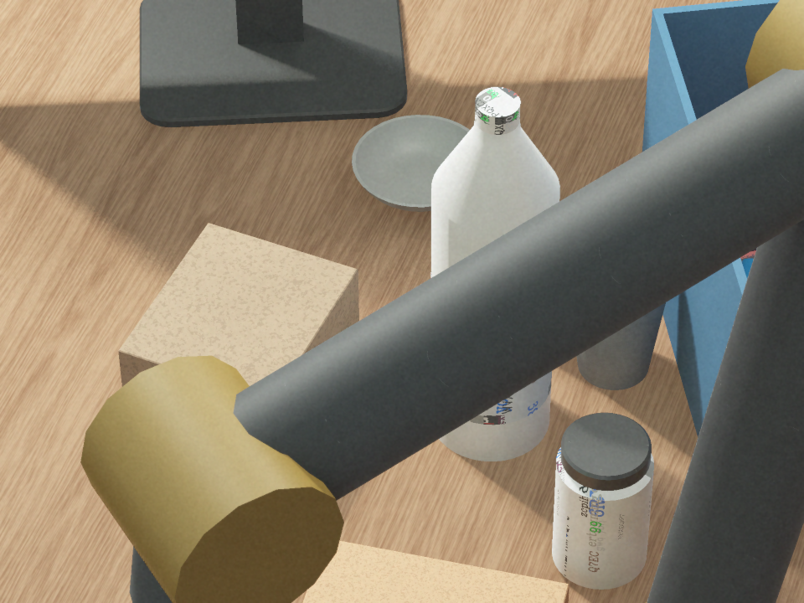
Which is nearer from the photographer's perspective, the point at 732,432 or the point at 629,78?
the point at 732,432

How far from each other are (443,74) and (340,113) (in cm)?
10.3

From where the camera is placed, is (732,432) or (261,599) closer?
(261,599)

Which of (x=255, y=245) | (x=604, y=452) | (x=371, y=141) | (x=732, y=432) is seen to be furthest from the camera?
(x=371, y=141)

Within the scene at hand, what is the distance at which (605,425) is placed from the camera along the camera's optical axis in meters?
2.01

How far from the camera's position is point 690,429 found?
2.17 m

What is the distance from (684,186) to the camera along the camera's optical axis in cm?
152.1

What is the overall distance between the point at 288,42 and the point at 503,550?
568 millimetres

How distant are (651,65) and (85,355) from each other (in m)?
0.48

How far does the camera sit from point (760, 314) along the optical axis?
1638 mm

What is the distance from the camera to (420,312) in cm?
151.6

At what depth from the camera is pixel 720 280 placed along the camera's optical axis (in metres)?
2.03

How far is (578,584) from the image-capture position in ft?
6.79

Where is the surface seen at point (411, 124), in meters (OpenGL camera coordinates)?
(0.008, 0.143, -2.378)

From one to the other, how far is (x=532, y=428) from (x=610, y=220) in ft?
2.10

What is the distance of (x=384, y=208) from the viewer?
7.678ft

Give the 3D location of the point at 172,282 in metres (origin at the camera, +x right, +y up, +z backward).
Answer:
(-0.170, 0.014, -2.177)
